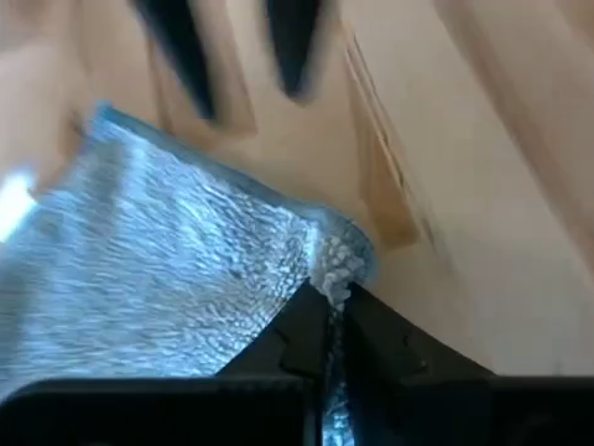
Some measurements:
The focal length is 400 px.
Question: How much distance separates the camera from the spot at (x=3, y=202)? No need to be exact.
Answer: 6 inches.

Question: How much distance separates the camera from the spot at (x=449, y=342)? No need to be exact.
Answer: 5 inches.

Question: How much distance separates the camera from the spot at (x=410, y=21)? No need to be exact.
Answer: 7 inches.

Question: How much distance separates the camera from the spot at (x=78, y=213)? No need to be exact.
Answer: 6 inches.

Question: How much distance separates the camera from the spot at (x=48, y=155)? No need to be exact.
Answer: 7 inches.

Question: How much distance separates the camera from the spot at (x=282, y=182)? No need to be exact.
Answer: 6 inches.

